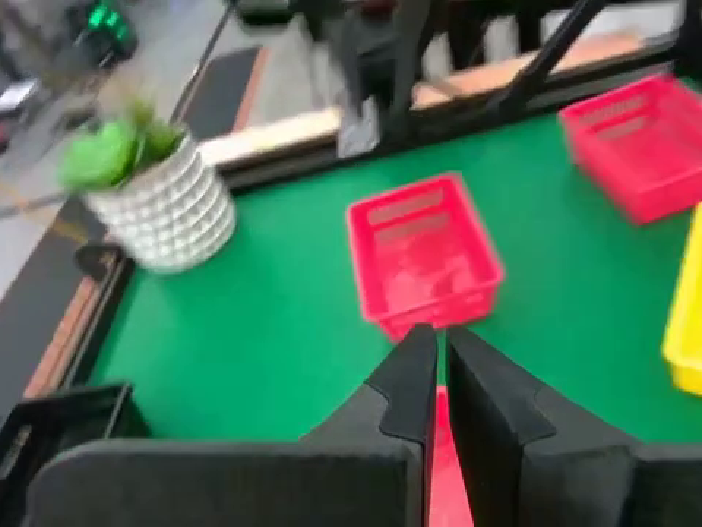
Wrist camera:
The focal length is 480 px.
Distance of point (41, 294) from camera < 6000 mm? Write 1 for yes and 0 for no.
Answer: 1
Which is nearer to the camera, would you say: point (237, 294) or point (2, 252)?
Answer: Point (237, 294)
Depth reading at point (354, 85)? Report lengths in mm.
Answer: 572 mm
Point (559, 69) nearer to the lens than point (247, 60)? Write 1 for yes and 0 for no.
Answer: 1
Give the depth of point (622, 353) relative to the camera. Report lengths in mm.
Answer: 338 mm
